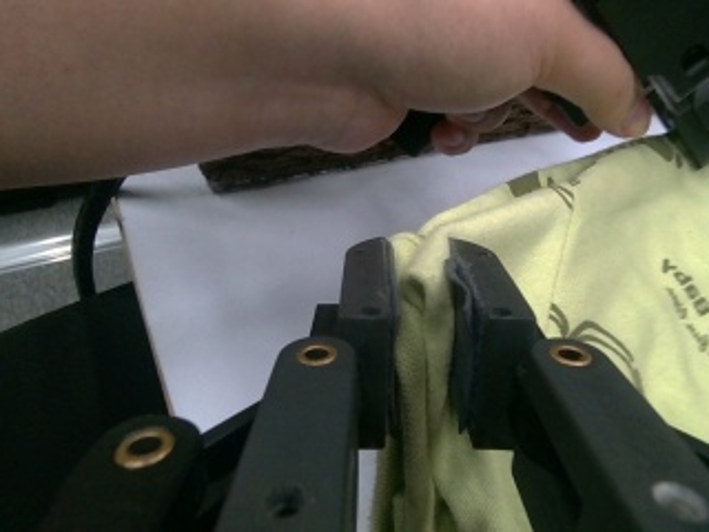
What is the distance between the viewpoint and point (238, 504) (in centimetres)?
4.7

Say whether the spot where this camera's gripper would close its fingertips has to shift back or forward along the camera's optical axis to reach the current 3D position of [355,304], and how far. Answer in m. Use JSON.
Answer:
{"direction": "back", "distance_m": 0.030}

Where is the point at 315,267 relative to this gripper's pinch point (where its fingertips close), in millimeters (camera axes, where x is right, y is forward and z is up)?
(-32, 113, 6)

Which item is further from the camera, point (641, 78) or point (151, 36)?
point (641, 78)

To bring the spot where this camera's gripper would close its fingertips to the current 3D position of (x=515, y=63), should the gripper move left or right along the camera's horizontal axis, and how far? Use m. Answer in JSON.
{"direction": "right", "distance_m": 0.033}

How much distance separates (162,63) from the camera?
115 mm

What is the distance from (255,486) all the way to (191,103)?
0.102m

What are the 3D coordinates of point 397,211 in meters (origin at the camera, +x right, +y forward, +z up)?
(0.024, 0.260, 0.029)

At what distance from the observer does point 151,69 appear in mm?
115

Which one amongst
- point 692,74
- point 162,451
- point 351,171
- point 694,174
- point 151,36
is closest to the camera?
point 162,451

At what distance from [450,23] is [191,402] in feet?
0.479

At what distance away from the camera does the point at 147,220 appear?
0.238 meters

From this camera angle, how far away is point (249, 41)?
11.8 cm

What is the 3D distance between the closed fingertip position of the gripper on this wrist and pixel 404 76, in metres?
0.066

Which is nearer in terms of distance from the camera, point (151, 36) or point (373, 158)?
point (151, 36)

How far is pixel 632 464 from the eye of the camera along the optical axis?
0.050m

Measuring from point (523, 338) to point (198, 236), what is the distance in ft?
0.620

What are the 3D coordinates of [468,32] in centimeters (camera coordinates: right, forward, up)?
(3.1, 13.0, 6.4)

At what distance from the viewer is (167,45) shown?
0.112 meters

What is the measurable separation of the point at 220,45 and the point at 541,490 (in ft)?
0.375

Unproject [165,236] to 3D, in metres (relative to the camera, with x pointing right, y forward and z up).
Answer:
(-0.089, 0.231, 0.014)

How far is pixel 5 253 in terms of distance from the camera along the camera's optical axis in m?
1.163

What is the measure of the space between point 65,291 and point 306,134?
114.3 centimetres

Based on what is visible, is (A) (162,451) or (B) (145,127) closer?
(A) (162,451)

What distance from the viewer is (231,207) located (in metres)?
0.251

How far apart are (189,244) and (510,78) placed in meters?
0.158

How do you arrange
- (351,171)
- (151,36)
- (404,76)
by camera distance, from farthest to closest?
(351,171) → (404,76) → (151,36)
